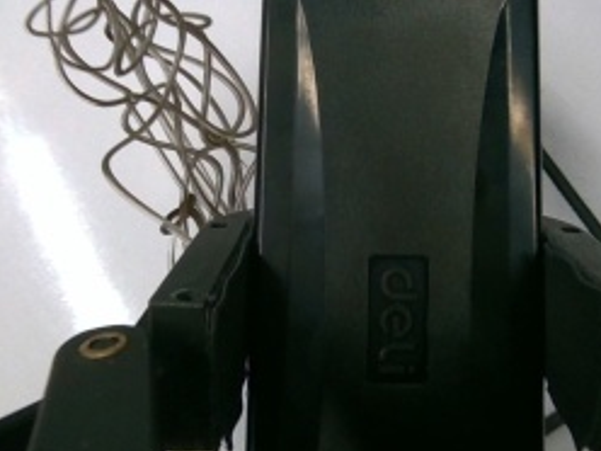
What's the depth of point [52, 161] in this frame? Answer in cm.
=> 14.1
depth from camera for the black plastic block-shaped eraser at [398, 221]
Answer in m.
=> 0.077
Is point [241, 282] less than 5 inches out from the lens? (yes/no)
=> Yes
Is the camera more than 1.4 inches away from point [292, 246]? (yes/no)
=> Yes
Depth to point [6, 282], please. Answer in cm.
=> 13.4
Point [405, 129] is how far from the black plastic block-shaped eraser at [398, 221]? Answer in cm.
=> 1.4
